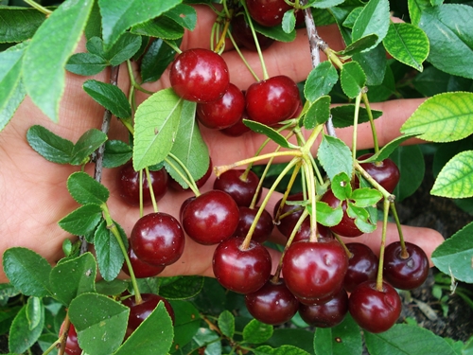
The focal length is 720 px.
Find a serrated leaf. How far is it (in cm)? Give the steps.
Position in the image: (156, 128)
Edge pixels: (137, 170), (169, 89)
Apparent size = sqrt((169 - 137)^2 + (170 - 89)^2) = 87 px
Real size: about 3.2 cm
Distance = focal length * real size / apparent size = 720 * 3.2 / 87 = 26.5 cm
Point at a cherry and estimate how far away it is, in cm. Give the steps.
Position in the image: (314, 268)
Edge pixels: (283, 275), (347, 259)
Apparent size = sqrt((347 - 283)^2 + (275 - 259)^2) = 66 px
Real size: about 2.2 cm
Distance = focal length * real size / apparent size = 720 * 2.2 / 66 = 24.0 cm
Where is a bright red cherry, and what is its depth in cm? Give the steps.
Position in the image: (241, 265)
Edge pixels: (214, 256), (270, 275)
Apparent size = sqrt((270 - 214)^2 + (275 - 256)^2) = 59 px
Real size: about 2.2 cm
Distance = focal length * real size / apparent size = 720 * 2.2 / 59 = 26.8 cm
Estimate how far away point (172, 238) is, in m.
0.27
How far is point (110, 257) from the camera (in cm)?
27.6
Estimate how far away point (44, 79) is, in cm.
18.8
